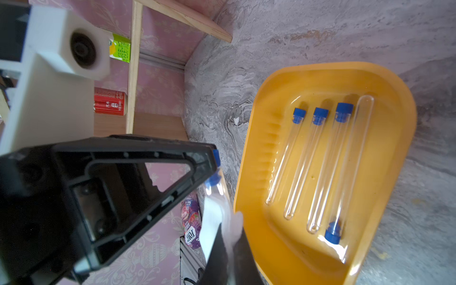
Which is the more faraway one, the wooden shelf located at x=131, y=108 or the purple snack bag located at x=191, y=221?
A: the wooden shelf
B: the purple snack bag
B
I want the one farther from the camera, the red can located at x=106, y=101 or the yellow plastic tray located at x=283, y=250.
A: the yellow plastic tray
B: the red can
B
